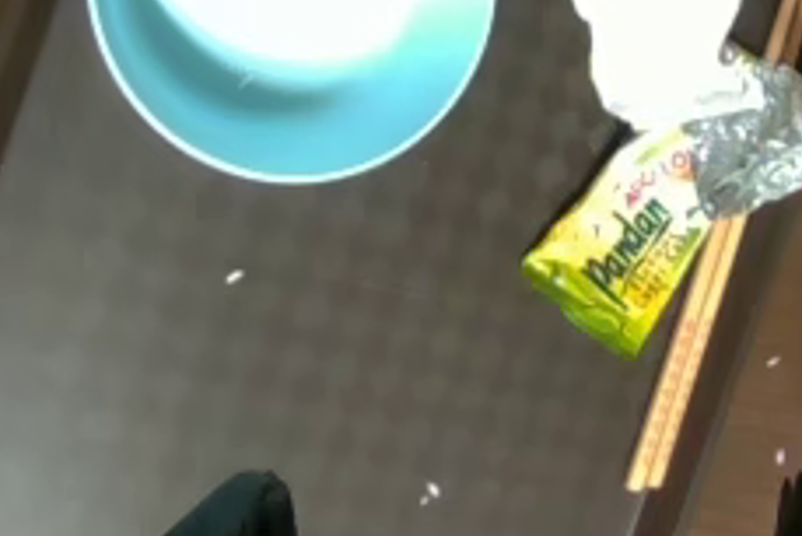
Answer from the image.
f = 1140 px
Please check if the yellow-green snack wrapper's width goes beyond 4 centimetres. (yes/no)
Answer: yes
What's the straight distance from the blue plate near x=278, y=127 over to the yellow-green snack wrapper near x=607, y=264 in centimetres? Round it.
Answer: roughly 14 centimetres
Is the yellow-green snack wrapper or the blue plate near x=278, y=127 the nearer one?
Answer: the blue plate
